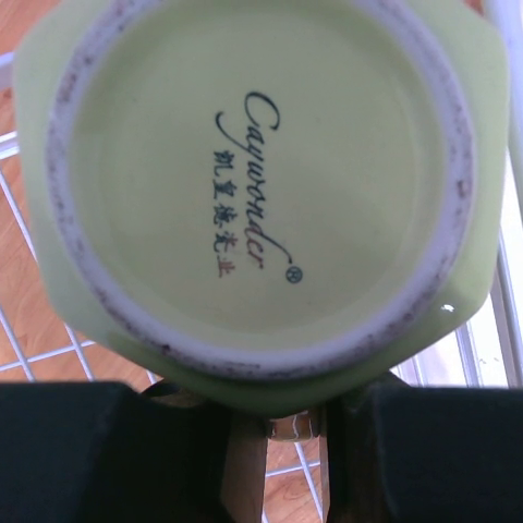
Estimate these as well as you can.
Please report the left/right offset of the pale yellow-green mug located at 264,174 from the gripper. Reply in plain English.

0.1 cm to the left.

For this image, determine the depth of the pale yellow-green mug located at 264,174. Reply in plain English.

It's 6.3 cm away.

